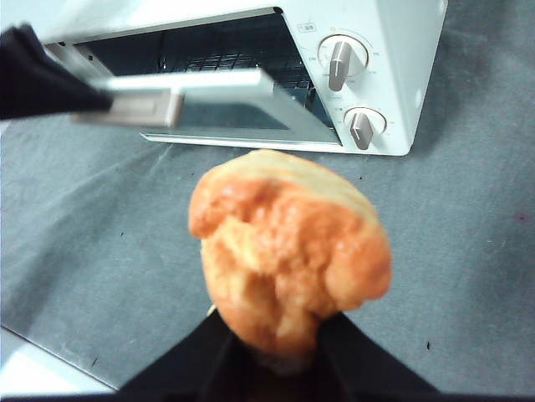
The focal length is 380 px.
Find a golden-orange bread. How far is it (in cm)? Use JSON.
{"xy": [288, 252], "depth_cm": 7.9}
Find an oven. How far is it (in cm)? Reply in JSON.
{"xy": [401, 50], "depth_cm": 27.7}
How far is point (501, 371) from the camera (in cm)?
27.0
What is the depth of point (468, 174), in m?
0.35
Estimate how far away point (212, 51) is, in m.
0.51
